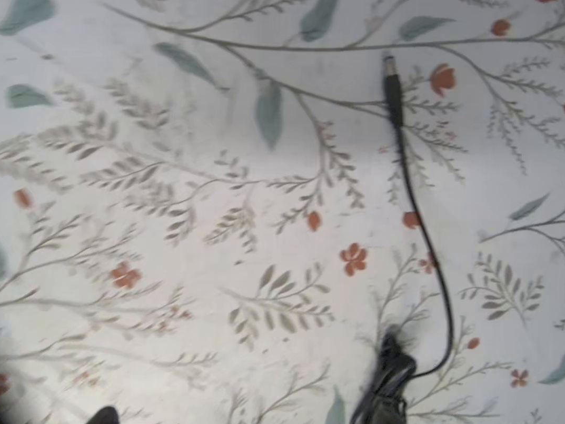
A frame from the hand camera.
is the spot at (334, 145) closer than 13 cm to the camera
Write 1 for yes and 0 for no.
0
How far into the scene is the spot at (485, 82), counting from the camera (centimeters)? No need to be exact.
22 cm
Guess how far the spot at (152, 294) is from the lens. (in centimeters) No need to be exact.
19 cm
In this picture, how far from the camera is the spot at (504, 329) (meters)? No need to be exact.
0.23 m
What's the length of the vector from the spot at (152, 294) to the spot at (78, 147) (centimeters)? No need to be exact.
8 cm
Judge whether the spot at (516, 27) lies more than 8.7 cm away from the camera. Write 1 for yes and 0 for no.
1
